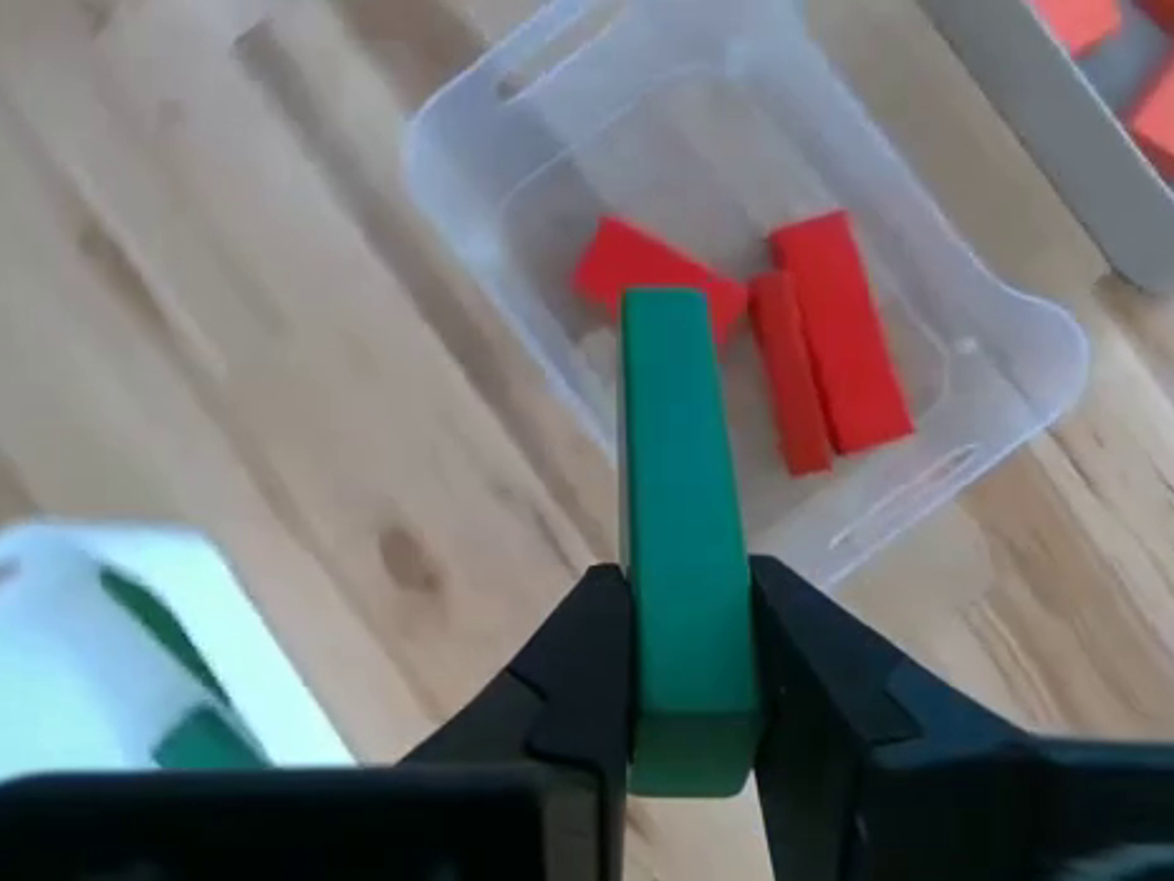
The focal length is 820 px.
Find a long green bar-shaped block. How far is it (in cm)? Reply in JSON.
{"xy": [680, 506], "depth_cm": 10.2}
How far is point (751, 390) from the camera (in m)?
0.329
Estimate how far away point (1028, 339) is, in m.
0.325
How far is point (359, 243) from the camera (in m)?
0.338
